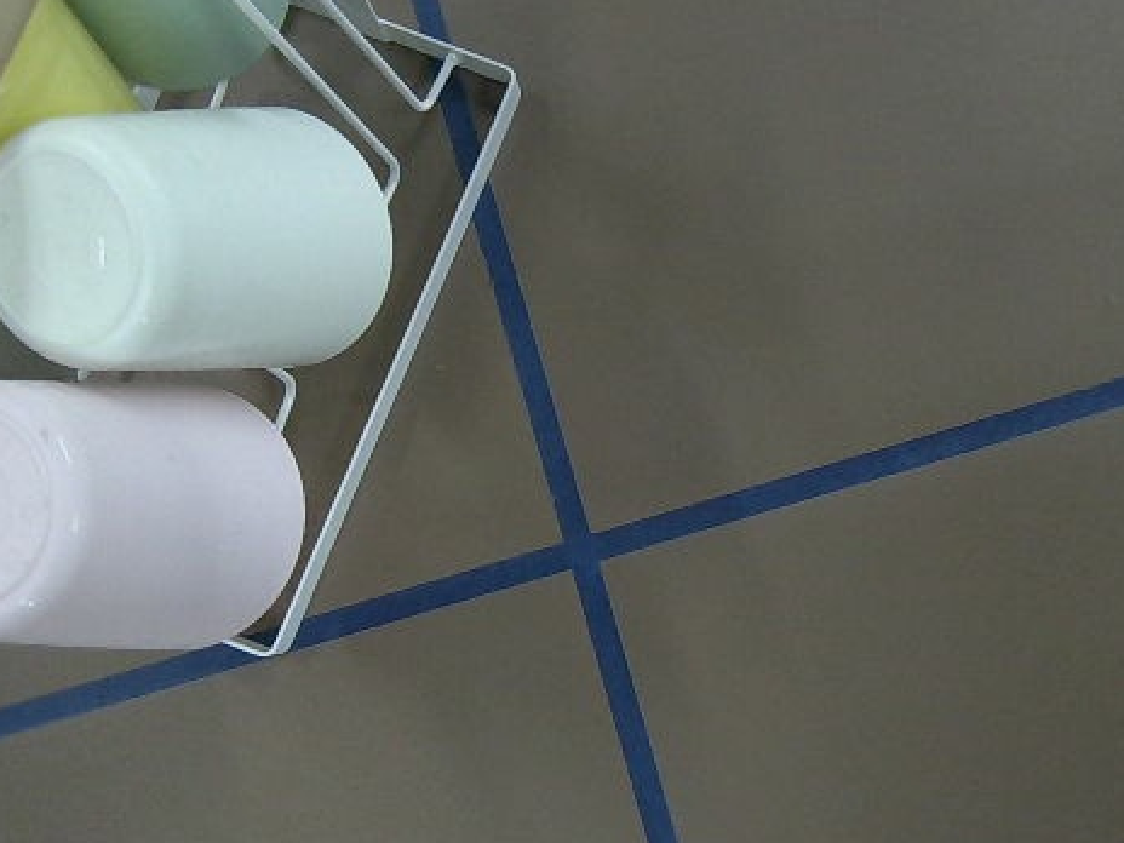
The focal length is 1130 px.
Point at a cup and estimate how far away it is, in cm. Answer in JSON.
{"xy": [54, 514], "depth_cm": 24.6}
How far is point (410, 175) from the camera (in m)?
0.421
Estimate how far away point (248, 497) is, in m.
0.298
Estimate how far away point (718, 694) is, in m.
0.394
